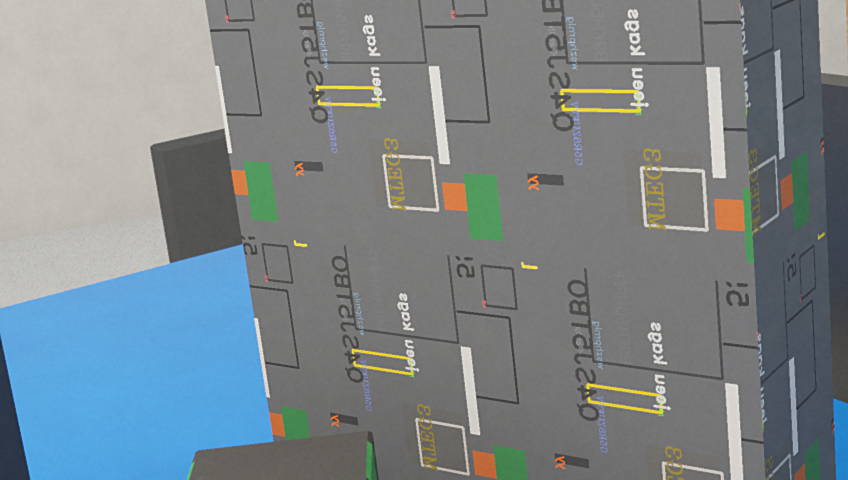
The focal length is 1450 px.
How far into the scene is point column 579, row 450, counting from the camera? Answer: about 17.6 in
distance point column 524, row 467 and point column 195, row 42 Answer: about 136.3 in
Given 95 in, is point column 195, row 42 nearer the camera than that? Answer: no
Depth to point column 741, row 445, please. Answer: about 16.3 in
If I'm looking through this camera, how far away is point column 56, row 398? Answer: about 31.8 in
